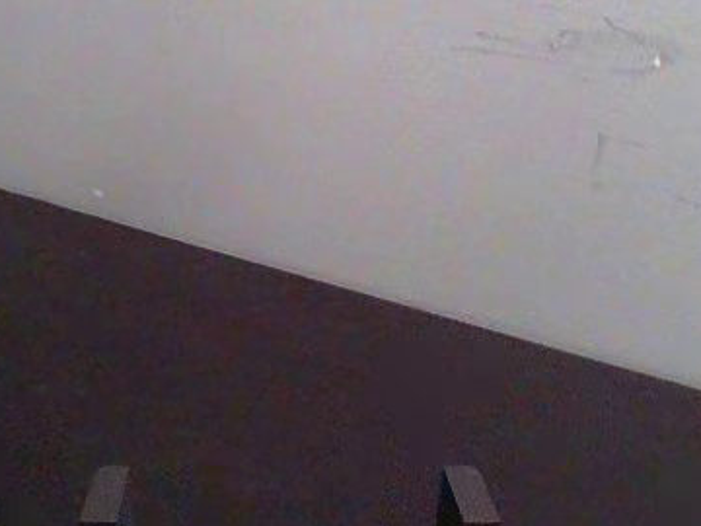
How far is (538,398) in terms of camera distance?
37.8 cm

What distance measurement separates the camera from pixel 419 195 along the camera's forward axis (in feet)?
1.315

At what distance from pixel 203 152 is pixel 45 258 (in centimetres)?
10.1

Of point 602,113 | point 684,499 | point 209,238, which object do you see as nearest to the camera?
point 684,499

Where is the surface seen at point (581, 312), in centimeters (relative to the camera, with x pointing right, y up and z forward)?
(11.8, -2.6, 41.7)

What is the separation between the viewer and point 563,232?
0.399m

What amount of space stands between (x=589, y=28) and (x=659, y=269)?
0.414 ft

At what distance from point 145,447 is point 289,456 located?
57mm

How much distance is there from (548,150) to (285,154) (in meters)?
0.130

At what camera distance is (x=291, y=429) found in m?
0.321

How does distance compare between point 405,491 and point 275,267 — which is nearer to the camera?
point 405,491

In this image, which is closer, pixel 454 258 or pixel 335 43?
pixel 335 43

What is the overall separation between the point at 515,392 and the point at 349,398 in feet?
0.274

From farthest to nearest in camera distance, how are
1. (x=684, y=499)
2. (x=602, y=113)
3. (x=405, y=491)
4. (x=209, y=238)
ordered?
(x=209, y=238) → (x=602, y=113) → (x=684, y=499) → (x=405, y=491)

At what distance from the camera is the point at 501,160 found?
1.266 ft

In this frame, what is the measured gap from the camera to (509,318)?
1.398 feet

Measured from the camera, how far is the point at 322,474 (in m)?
0.305

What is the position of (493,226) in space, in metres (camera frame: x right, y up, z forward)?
(0.071, 0.018, 0.403)

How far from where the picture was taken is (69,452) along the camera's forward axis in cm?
28.2

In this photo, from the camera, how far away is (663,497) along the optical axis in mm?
342

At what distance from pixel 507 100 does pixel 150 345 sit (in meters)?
0.202

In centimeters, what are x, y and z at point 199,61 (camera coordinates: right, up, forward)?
(-7.8, 10.4, 38.6)

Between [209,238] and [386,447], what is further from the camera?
[209,238]
